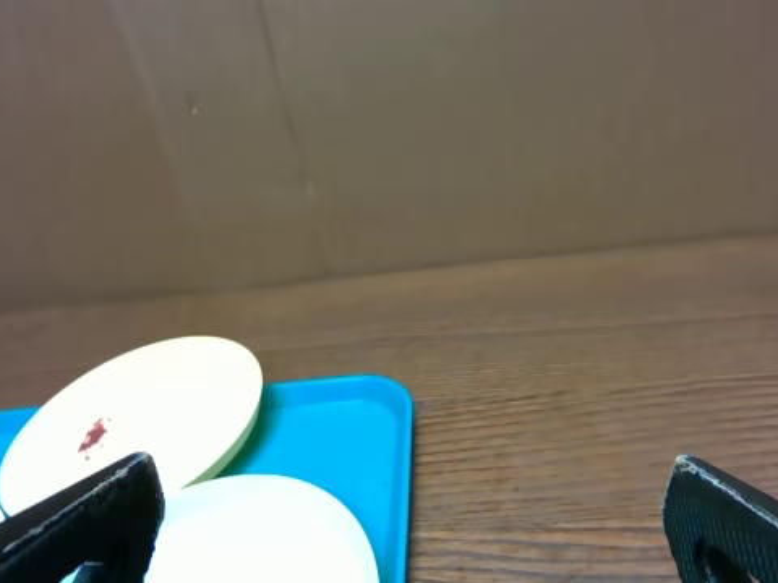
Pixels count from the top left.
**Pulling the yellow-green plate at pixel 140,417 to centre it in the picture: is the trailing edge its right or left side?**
Left.

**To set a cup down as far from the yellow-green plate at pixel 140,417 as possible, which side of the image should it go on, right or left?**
Right.

